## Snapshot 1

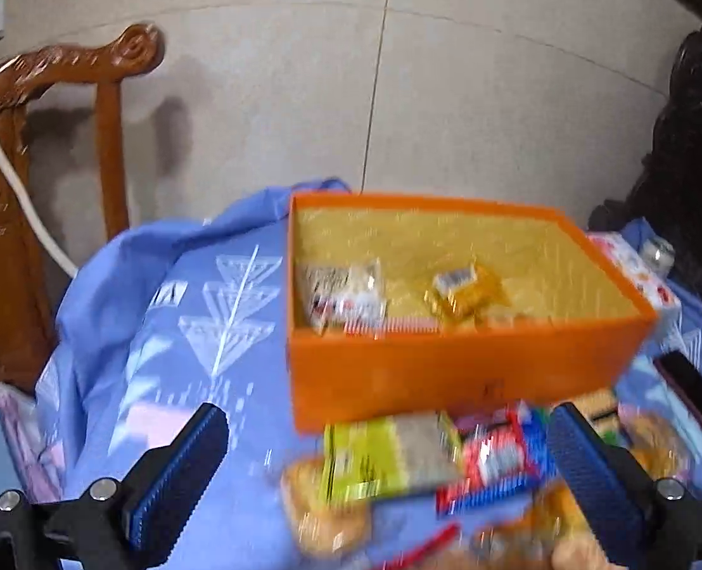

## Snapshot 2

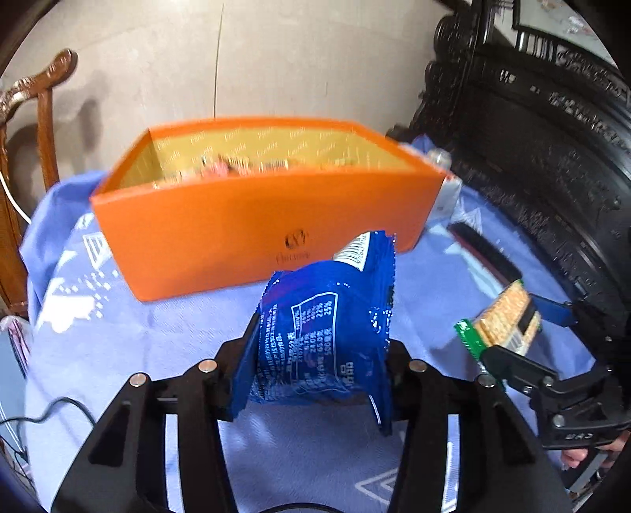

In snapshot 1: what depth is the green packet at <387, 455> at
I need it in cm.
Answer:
Approximately 24.6 cm.
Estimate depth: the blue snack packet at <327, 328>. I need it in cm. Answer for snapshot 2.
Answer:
Approximately 7.9 cm.
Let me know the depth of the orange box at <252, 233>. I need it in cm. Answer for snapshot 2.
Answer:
Approximately 18.8 cm.
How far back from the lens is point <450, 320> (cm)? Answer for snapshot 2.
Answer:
Approximately 23.0 cm.
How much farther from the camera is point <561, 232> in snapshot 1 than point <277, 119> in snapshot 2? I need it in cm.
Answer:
11.3 cm.
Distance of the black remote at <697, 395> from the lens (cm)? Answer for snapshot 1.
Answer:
Approximately 33.3 cm.
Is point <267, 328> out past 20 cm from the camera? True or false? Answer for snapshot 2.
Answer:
False.
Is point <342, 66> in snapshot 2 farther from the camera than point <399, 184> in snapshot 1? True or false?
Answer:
False.
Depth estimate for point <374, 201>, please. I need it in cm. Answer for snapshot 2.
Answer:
Approximately 21.5 cm.
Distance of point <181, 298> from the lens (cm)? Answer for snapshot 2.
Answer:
Approximately 20.6 cm.
